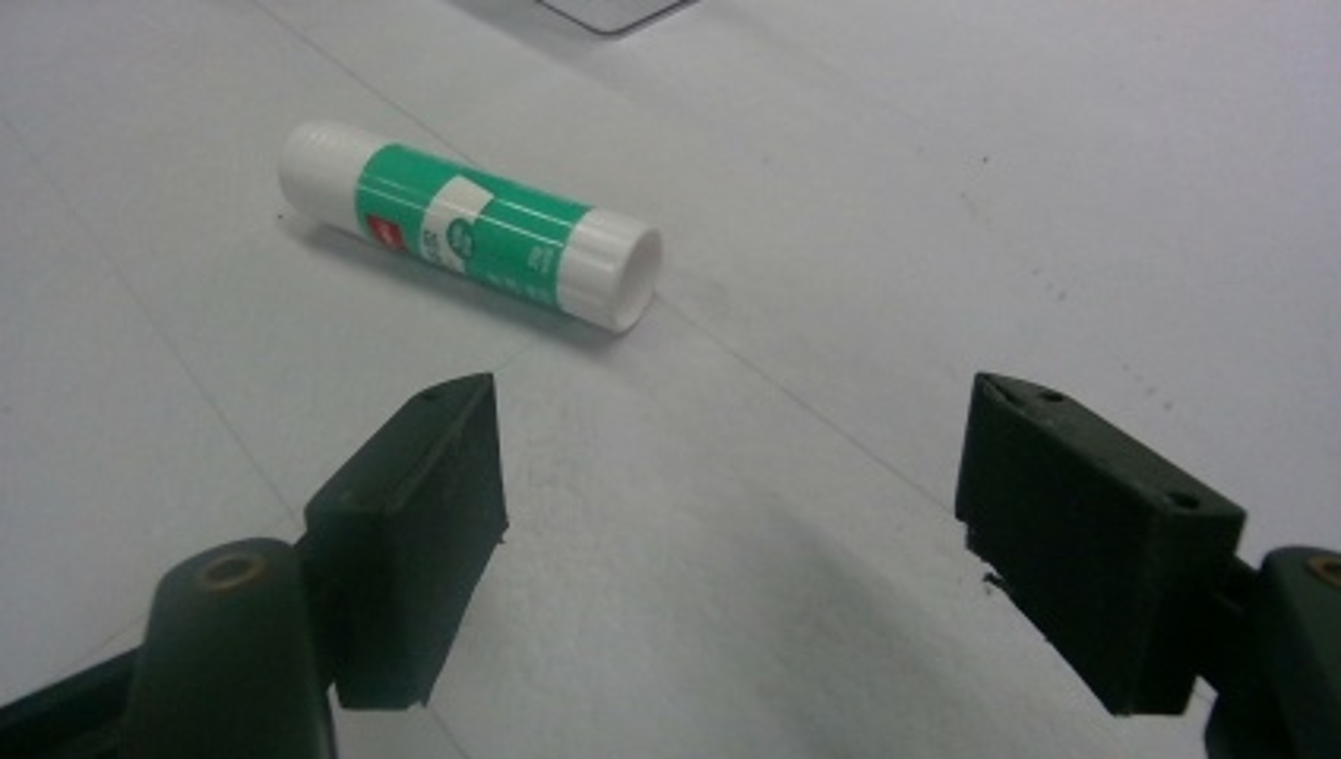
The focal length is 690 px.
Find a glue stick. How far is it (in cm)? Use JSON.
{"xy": [564, 254], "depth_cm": 14.8}
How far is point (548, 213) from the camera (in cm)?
15.2
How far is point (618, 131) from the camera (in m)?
0.212
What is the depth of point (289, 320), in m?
0.167
